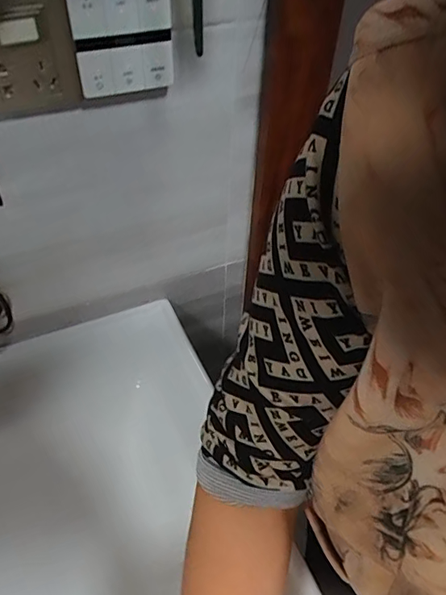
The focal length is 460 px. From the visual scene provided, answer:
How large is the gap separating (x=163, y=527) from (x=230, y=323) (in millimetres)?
317

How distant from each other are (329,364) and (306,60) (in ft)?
1.178

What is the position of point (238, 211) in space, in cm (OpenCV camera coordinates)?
(2.0, -11.1, 60.7)

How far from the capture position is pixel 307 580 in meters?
0.406

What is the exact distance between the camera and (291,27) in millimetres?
448

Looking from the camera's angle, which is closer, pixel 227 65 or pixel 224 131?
pixel 227 65

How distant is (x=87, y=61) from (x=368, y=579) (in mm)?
451

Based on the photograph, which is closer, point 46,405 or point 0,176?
point 0,176

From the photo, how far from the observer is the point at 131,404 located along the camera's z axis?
0.610 meters

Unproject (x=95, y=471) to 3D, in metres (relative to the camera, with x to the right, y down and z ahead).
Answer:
(-0.163, 0.223, 0.577)

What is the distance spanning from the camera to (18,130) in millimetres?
413

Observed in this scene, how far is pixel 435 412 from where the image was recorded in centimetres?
20.7

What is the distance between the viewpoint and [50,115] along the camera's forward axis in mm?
422

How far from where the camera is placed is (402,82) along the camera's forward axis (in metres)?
0.181

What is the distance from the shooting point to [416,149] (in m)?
0.176

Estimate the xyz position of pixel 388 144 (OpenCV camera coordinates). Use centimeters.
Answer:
(6.3, -5.8, 18.2)

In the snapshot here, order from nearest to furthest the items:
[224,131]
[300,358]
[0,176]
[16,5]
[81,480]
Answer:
[300,358]
[16,5]
[0,176]
[224,131]
[81,480]

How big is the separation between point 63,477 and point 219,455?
338 mm

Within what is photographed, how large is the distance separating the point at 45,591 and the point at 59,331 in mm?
308

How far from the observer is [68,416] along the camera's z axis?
1.872ft

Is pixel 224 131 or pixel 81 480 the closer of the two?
pixel 224 131

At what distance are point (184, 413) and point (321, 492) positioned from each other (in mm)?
370

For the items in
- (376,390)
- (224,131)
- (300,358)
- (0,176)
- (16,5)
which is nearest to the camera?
(376,390)
